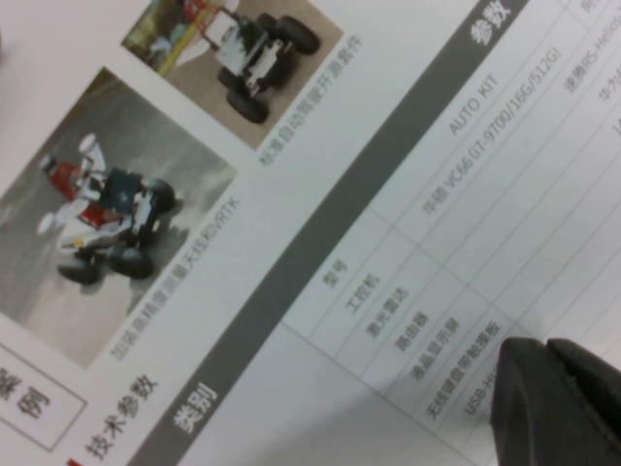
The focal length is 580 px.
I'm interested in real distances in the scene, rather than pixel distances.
A straight line from the point at (x=55, y=69) to the point at (x=44, y=341) would be 4.5 centimetres long.
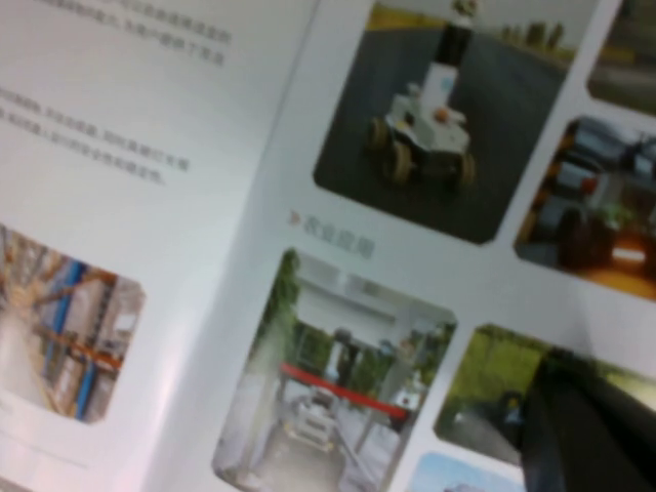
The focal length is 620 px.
A straight line from the point at (x=206, y=154) to the point at (x=166, y=125) would be 1.1 centimetres long.
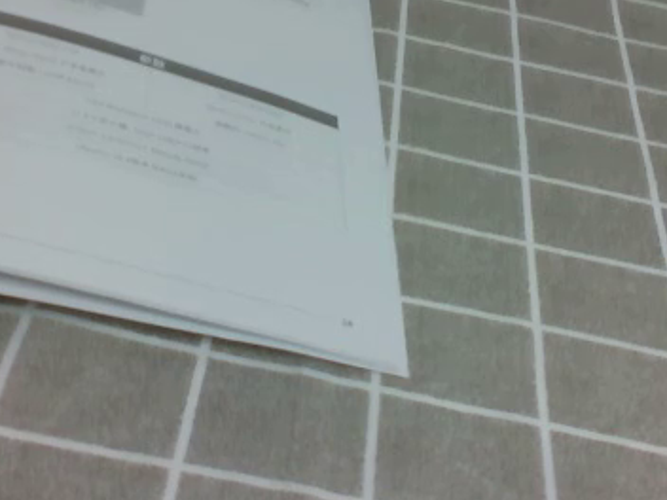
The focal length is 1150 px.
A straight line from the point at (x=65, y=351) to the point at (x=503, y=89) would be 21.9 centimetres long.
